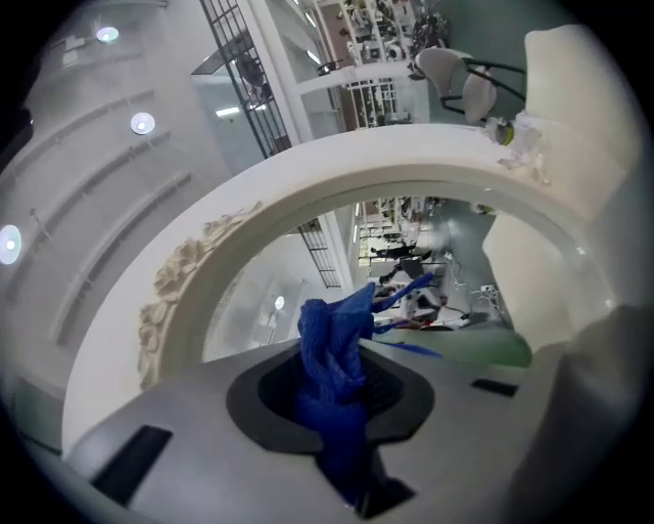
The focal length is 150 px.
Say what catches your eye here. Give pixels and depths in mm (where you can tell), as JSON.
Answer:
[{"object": "cloth", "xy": [332, 352], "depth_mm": 85}, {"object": "mirror glass", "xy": [306, 260]}]

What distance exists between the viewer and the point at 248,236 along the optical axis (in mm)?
235

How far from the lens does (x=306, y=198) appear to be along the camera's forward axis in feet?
0.84

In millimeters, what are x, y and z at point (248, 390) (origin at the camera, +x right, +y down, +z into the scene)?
(-32, 53, 49)

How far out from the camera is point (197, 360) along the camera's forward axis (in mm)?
128

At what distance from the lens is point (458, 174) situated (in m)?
0.20

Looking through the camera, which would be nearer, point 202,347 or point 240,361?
point 240,361

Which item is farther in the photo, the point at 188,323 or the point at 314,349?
the point at 188,323

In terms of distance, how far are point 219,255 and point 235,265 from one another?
3.0 centimetres

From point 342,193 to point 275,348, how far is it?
0.857 feet

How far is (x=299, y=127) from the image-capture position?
7.758 ft

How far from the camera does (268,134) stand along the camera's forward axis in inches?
108.28

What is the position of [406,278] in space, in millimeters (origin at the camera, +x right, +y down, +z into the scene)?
(1549, 333, 2805)

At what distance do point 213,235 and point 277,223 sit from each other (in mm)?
107

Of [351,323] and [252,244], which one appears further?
[252,244]

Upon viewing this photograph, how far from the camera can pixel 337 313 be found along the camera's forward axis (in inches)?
3.81

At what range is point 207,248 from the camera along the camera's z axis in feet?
0.64
